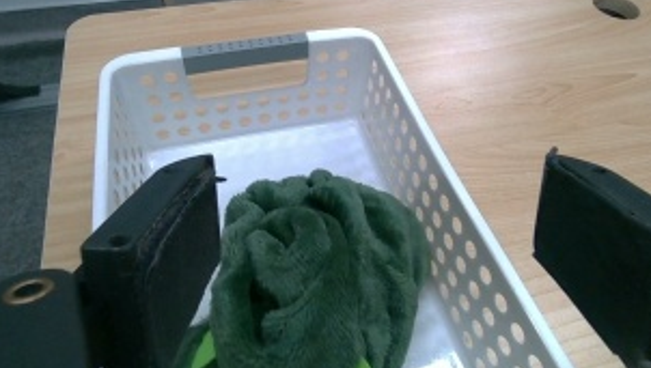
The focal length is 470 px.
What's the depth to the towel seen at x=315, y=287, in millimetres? Approximately 169 millimeters.
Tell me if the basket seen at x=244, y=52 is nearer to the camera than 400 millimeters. Yes
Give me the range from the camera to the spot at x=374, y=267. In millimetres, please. Its depth is about 239 millimeters.
